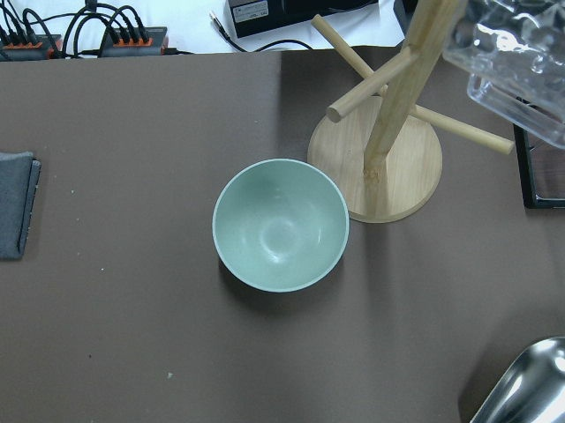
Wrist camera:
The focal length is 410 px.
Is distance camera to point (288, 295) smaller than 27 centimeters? No.
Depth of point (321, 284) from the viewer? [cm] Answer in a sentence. In camera coordinates, point (321, 284) has a depth of 43.8 centimeters.
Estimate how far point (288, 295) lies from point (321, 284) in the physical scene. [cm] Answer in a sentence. The segment joining point (321, 284) and point (288, 295) has a length of 3.8 centimeters.
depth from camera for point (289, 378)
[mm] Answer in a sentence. Point (289, 378) has a depth from the camera of 417 millimeters.
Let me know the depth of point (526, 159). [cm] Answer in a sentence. The distance between the lens and point (526, 159) is 45.0 centimeters.
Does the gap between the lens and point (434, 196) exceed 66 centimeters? No.
